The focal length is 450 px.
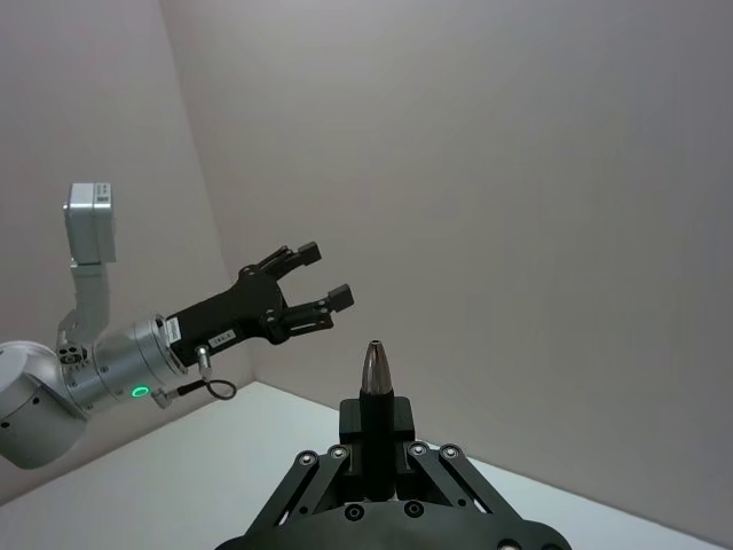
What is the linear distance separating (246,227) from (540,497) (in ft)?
2.09

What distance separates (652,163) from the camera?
36.0 centimetres

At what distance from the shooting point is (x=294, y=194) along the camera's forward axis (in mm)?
708

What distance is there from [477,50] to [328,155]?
257mm

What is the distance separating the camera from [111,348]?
0.35 m

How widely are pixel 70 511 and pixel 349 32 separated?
0.82 meters

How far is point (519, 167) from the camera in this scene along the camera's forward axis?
44.1 cm

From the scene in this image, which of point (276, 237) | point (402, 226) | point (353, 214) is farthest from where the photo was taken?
point (276, 237)

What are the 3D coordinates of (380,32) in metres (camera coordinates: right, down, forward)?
(0.019, -0.276, 0.510)

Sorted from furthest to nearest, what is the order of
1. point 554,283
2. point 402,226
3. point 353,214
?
point 353,214 → point 402,226 → point 554,283

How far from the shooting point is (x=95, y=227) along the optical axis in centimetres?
27.8

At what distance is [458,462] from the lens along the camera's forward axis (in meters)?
0.12

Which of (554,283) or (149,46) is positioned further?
(149,46)

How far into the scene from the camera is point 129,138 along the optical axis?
0.79 meters

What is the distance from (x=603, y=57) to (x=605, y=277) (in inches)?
7.41

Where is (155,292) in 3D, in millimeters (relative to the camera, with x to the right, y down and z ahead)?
(-391, 32, 841)

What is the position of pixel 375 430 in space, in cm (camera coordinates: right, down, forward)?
(0.3, 4.6, 13.5)

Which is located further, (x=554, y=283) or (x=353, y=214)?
(x=353, y=214)

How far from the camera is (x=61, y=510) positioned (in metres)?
0.72

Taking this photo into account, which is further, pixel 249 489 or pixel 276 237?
pixel 276 237

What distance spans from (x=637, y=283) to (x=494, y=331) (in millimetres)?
166

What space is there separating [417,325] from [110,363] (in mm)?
376

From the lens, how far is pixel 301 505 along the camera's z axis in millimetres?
108
